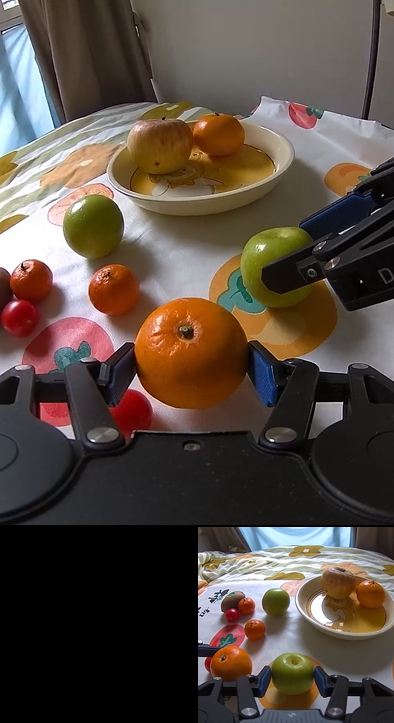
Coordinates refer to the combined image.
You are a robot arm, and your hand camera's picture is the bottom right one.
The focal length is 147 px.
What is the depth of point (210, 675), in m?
0.214
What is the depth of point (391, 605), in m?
0.231
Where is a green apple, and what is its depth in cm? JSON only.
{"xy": [292, 672], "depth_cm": 13.0}
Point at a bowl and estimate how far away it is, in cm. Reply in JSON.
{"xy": [393, 617], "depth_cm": 20.3}
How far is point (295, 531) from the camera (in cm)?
129.4
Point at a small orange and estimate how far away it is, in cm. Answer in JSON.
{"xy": [370, 593], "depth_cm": 23.3}
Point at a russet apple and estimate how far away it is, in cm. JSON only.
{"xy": [338, 580], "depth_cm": 24.6}
